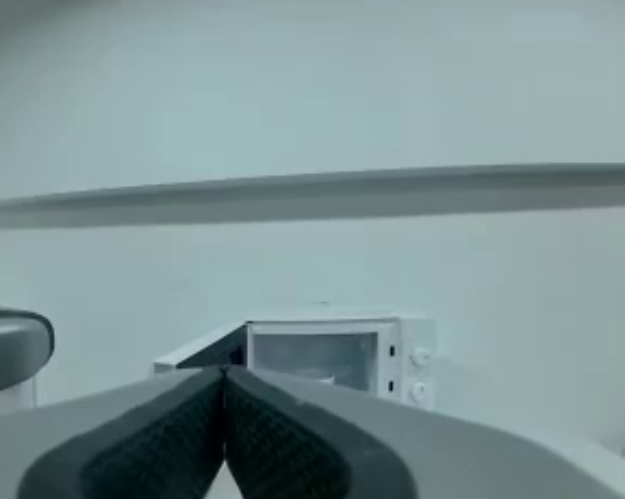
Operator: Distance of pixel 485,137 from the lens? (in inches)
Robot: ~45.5 inches
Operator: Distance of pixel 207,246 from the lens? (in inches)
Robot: ~50.9 inches
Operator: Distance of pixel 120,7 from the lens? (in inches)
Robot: ~48.8 inches
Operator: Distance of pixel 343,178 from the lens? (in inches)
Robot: ~49.3 inches
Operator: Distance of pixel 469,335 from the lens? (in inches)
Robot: ~49.1 inches
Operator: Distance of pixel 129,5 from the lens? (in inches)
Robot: ~48.8 inches
